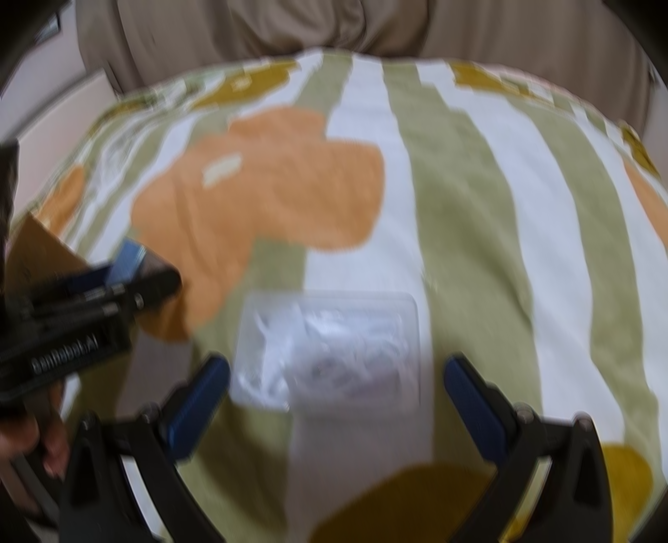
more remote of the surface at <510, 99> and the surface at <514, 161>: The surface at <510, 99>
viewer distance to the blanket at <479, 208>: 13.8 cm
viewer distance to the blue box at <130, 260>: 12.9 cm
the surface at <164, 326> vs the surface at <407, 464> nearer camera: The surface at <407, 464>
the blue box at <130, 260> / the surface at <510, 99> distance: 41.1 cm
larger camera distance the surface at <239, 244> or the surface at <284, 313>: The surface at <239, 244>
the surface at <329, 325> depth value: 12.6 cm
